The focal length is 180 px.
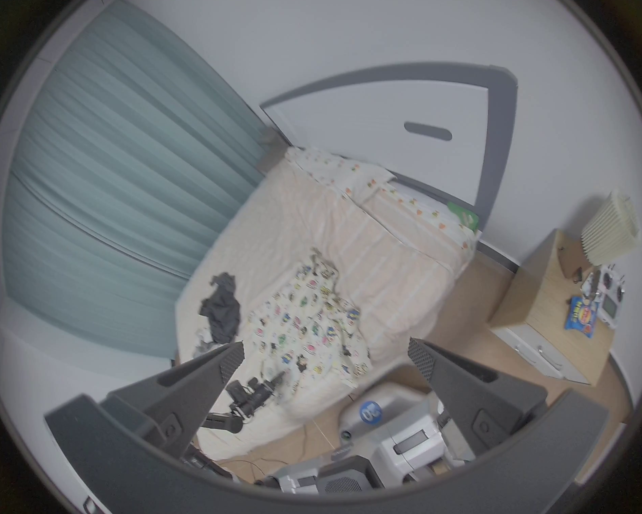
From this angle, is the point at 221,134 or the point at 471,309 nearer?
the point at 471,309

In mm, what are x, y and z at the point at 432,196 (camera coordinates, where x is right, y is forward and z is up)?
(427, 580, 232)

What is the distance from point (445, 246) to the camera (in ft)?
1.61

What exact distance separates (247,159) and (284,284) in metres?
1.39

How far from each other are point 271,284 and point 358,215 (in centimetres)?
51.6

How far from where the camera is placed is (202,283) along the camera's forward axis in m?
1.28

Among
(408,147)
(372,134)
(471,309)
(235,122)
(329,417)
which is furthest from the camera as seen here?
(235,122)

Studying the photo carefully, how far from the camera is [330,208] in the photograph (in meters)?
0.71

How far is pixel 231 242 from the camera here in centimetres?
125.9

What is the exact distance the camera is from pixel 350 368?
0.50 m

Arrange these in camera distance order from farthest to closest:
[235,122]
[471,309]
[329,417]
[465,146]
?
1. [235,122]
2. [329,417]
3. [471,309]
4. [465,146]

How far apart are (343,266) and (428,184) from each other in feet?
1.49

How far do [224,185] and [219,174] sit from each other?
0.380 ft

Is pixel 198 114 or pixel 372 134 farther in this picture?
pixel 198 114

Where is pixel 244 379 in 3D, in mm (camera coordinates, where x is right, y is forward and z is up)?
(-370, 703, -588)

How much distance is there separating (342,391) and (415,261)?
0.53 metres

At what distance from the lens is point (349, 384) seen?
0.48 m

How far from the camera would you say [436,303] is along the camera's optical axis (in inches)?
18.74

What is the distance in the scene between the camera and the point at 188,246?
1.53m

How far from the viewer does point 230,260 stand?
1.16m

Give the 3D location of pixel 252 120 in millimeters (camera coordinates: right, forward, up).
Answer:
(-633, 1310, 1269)

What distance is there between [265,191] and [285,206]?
45.2cm
